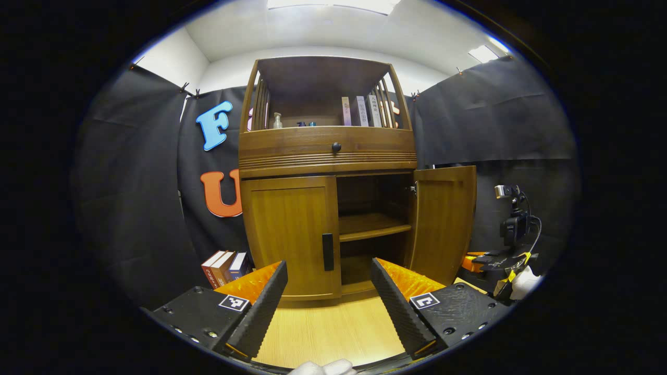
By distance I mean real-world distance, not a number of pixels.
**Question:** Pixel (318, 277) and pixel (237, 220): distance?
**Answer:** The real-world distance between pixel (318, 277) and pixel (237, 220) is approximately 64.1 centimetres.

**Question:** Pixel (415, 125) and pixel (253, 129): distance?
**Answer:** The real-world distance between pixel (415, 125) and pixel (253, 129) is approximately 121.0 centimetres.

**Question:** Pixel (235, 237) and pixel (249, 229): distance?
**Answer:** The real-world distance between pixel (235, 237) and pixel (249, 229) is approximately 56.7 centimetres.

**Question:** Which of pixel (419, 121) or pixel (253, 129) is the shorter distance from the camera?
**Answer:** Comparing pixel (419, 121) with pixel (253, 129), the nearer to the camera is pixel (253, 129).

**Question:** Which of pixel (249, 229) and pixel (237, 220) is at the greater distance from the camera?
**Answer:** Of pixel (249, 229) and pixel (237, 220), the more remote from the camera is pixel (237, 220).

